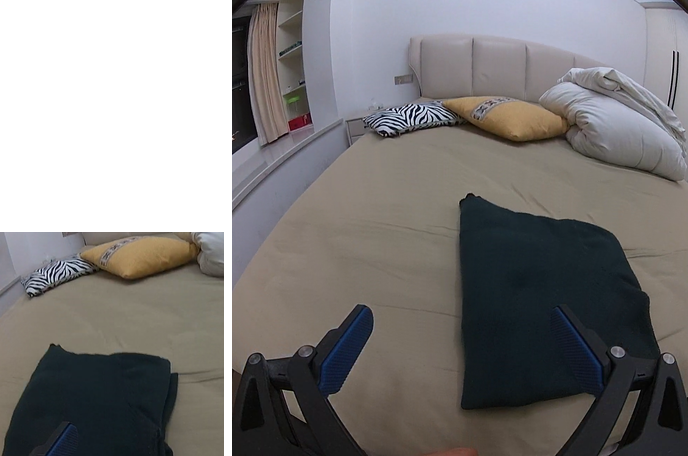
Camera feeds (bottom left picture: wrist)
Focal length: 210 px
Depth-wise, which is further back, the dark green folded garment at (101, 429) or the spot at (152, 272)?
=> the spot at (152, 272)
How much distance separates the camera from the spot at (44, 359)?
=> 40.1 centimeters
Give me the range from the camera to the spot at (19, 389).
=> 38.2 centimeters
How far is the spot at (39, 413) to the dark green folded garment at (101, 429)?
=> 10.5 centimeters
